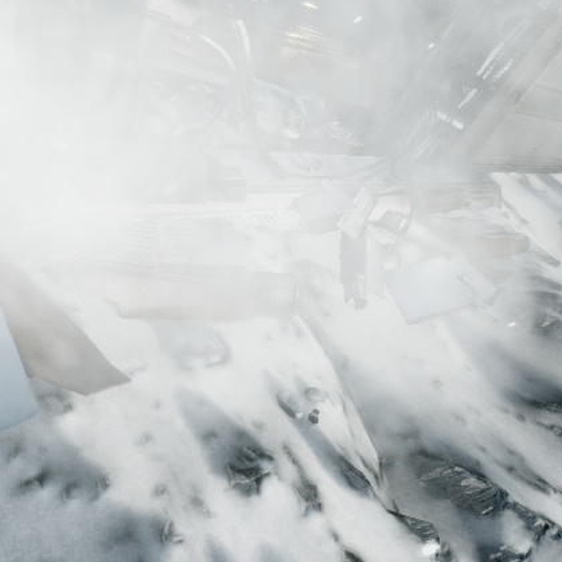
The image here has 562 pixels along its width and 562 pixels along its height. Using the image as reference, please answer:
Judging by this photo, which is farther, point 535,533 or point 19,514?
point 535,533

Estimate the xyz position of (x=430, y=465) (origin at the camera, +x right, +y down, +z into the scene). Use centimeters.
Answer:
(93, 116, 295)

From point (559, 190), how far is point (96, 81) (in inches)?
346

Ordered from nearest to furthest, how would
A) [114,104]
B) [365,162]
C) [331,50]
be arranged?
[114,104] → [365,162] → [331,50]

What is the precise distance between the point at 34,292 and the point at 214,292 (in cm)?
99

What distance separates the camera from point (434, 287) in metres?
3.99

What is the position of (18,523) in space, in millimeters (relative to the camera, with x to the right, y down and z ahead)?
(-992, 907, 1585)

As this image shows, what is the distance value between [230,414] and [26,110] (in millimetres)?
2184

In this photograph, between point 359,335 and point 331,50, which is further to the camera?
point 331,50

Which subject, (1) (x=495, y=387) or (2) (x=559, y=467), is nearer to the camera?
(2) (x=559, y=467)

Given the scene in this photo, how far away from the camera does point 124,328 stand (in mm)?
2380

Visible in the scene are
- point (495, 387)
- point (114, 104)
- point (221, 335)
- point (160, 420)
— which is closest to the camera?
point (160, 420)

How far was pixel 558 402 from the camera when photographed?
12.7 feet

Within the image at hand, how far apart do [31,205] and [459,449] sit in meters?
3.18

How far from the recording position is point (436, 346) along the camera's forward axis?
3885 millimetres

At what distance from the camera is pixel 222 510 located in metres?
1.87

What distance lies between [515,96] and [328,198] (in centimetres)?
403

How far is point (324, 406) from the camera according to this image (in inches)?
105

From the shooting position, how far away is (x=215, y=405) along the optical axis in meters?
2.25

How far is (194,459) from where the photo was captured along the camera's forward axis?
2.00m

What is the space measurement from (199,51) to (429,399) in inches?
116

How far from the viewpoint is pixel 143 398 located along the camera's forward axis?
2.13 meters

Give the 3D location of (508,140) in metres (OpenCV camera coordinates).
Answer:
(3.47, -2.20, 6.93)
